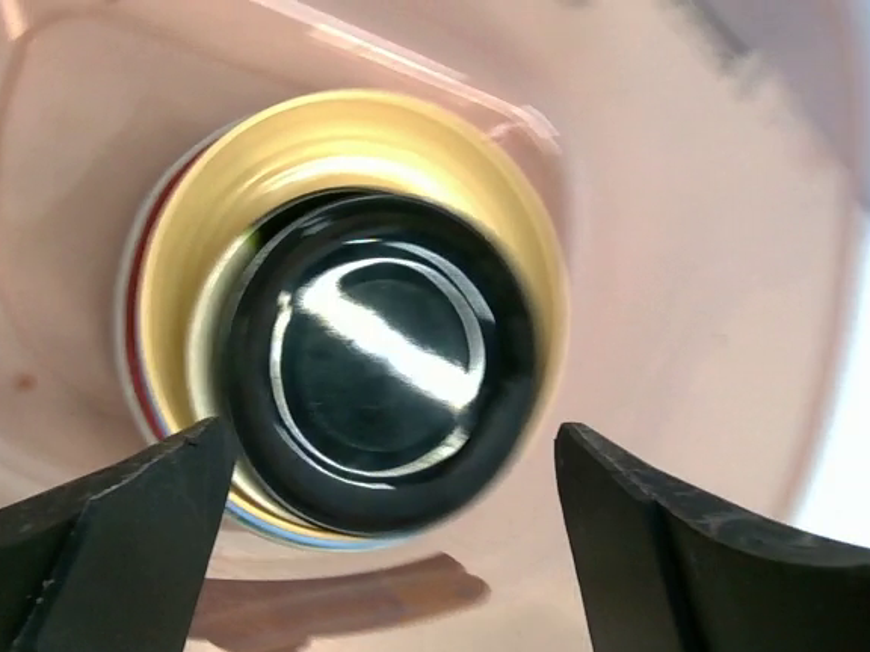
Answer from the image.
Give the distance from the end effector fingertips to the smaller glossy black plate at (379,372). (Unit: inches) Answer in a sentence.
From the fingertips, the distance to the smaller glossy black plate at (379,372) comes to 4.2 inches.

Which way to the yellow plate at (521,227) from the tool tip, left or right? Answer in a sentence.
To grasp the yellow plate at (521,227), the jaws have to slide right.

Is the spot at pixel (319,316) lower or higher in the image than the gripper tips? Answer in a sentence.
In the image, the spot at pixel (319,316) appears higher than the gripper tips.

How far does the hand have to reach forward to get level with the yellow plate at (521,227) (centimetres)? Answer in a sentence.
In the pointing direction, the distance still to close between the jaws and the yellow plate at (521,227) is 16.0 centimetres.

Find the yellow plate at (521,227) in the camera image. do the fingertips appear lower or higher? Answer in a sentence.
In the camera image, the fingertips appear lower than the yellow plate at (521,227).

